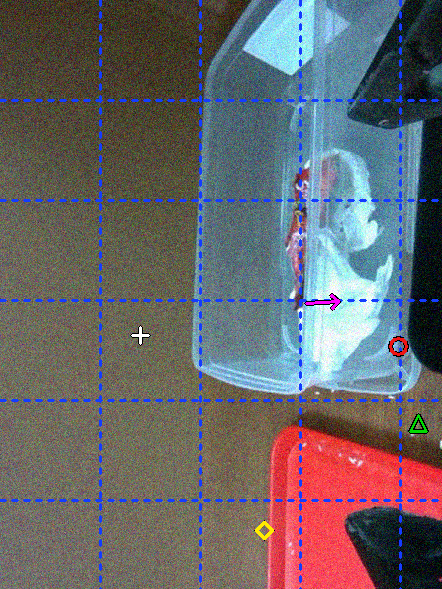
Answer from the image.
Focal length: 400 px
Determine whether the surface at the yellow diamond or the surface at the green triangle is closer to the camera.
The surface at the green triangle.

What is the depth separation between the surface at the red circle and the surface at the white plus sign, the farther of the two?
282 mm.

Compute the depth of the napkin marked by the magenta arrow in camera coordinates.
280 mm.

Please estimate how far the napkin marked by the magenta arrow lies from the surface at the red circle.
64 mm.

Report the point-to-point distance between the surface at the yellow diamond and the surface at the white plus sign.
303 mm.

